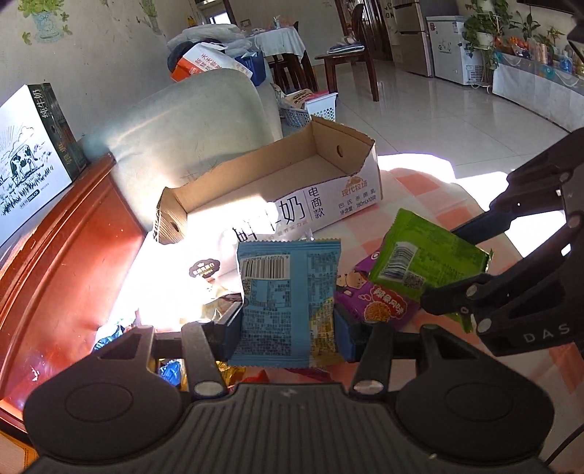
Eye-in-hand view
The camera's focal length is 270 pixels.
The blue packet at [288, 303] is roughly 5.0 centimeters across.
